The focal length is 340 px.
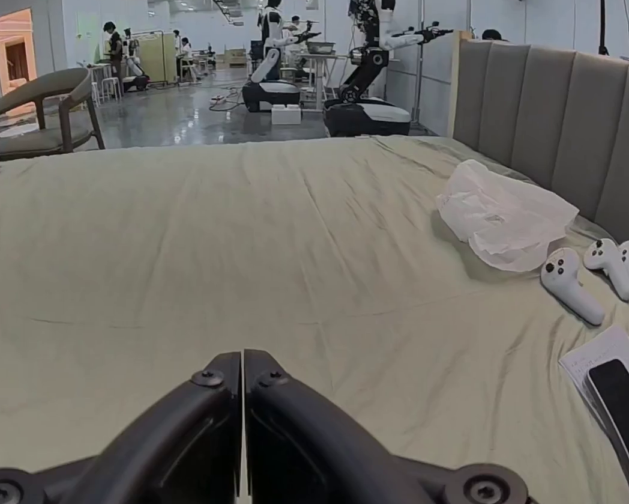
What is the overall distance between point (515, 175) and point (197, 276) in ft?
2.659

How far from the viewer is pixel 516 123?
2.628 feet

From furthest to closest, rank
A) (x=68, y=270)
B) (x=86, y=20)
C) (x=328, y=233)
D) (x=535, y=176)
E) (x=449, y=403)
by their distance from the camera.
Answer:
(x=86, y=20), (x=535, y=176), (x=328, y=233), (x=68, y=270), (x=449, y=403)

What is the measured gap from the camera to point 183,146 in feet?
3.082

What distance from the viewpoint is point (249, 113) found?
12.655 feet

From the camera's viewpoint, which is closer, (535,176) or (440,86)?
(535,176)

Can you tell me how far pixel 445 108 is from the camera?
2.774 metres

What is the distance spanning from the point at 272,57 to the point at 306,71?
32.68 inches

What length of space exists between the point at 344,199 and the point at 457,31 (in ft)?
2.744

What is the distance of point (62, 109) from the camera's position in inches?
41.20

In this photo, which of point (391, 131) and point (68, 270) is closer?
point (68, 270)

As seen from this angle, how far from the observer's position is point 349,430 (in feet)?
0.231

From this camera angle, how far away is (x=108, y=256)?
448mm

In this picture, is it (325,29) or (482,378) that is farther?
(325,29)

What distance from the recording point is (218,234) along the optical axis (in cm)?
52.8

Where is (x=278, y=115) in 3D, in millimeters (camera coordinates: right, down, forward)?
(-348, -1404, 3319)

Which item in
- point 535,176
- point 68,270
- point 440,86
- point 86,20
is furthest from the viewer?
point 86,20

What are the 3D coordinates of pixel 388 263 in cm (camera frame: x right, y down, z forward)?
(10.7, 1.8, 49.3)

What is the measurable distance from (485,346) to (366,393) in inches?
6.15

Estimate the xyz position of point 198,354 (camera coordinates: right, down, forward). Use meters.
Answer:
(-0.115, 0.109, 0.329)

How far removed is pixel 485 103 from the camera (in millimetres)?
910

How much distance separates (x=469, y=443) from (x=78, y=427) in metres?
0.346

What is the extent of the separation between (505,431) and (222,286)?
363 millimetres
